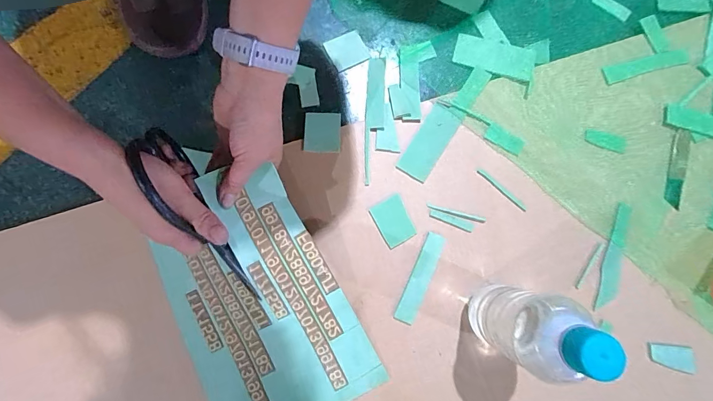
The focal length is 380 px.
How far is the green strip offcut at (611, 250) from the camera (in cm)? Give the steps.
Edges: (621, 203), (604, 306)
Actual span ≈ 11.5 cm
Span in pixels = √((621 - 604)² + (306 - 203)²) = 104 px
Distance from the camera = focal length × actual span / span in pixels = 380 × 11.5 / 104 = 42.0 cm
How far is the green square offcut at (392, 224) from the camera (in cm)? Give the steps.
Edges: (382, 200), (404, 242)
Actual span ≈ 5.4 cm
Span in pixels = √((404 - 382)² + (242 - 200)²) = 47 px
Distance from the camera = focal length × actual span / span in pixels = 380 × 5.4 / 47 = 43.7 cm
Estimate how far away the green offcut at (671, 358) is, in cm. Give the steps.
Edges: (648, 353), (695, 361)
Actual span ≈ 5.1 cm
Span in pixels = √((695 - 648)² + (361 - 353)²) = 48 px
Distance from the camera = focal length × actual span / span in pixels = 380 × 5.1 / 48 = 40.4 cm
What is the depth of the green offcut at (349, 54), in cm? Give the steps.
Edges: (330, 59), (364, 43)
Actual span ≈ 4.7 cm
Span in pixels = √((364 - 330)² + (59 - 43)²) = 38 px
Distance from the camera = focal length × actual span / span in pixels = 380 × 4.7 / 38 = 47.0 cm
